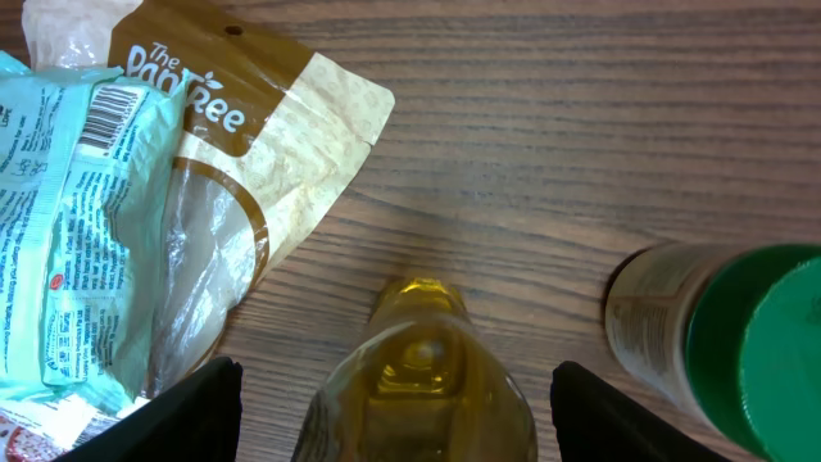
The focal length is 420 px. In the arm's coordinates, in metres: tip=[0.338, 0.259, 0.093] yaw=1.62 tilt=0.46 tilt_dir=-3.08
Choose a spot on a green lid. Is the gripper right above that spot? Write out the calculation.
Green lid: pixel (753, 334)
Where the gripper would land: (408, 310)
Error right in the image ≈ 0.091 m
Error up in the image ≈ 0.009 m (as if seen from straight overhead; perspective puts the point's pixel below the landing spot)
Image right, in the arm's axes = (cos(yaw), sin(yaw)) = (cos(1.62), sin(1.62)) = (-0.049, 0.999)
Image up, in the arm's axes = (-sin(yaw), cos(yaw)) = (-0.999, -0.049)
Move = error right × image right + error up × image up = 0.091 × (-0.049, 0.999) + 0.009 × (-0.999, -0.049) = (-0.013, 0.090) m
Goal = tip + move = (0.338, 0.259) + (-0.013, 0.090) = (0.325, 0.349) m
Length of the move = √((-0.013)² + 0.090²) = 0.091 m
Lined up (within 0.02 m)? 0.091 ≥ 0.02, so no
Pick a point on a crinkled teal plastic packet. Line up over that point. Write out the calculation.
Crinkled teal plastic packet: pixel (90, 122)
Where the gripper would land: (408, 310)
Error right in the image ≈ -0.111 m
Error up in the image ≈ 0.073 m
Image right, in the arm's axes = (cos(yaw), sin(yaw)) = (cos(1.62), sin(1.62)) = (-0.049, 0.999)
Image up, in the arm's axes = (-sin(yaw), cos(yaw)) = (-0.999, -0.049)
Move = error right × image right + error up × image up = -0.111 × (-0.049, 0.999) + 0.073 × (-0.999, -0.049) = (-0.067, -0.114) m
Goal = tip + move = (0.338, 0.259) + (-0.067, -0.114) = (0.271, 0.145) m
Length of the move = √((-0.067)² + (-0.114)²) = 0.132 m
Lined up before moving (within 0.02 m)? 0.132 ≥ 0.02, so no
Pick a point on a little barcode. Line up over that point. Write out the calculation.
Little barcode: pixel (116, 100)
Where the gripper would land: (408, 310)
Error right in the image ≈ -0.104 m
Error up in the image ≈ 0.081 m
Image right, in the arm's axes = (cos(yaw), sin(yaw)) = (cos(1.62), sin(1.62)) = (-0.049, 0.999)
Image up, in the arm's axes = (-sin(yaw), cos(yaw)) = (-0.999, -0.049)
Move = error right × image right + error up × image up = -0.104 × (-0.049, 0.999) + 0.081 × (-0.999, -0.049) = (-0.076, -0.108) m
Goal = tip + move = (0.338, 0.259) + (-0.076, -0.108) = (0.262, 0.151) m
Length of the move = √((-0.076)² + (-0.108)²) = 0.132 m
Lined up before moving (within 0.02 m)? 0.132 ≥ 0.02, so no
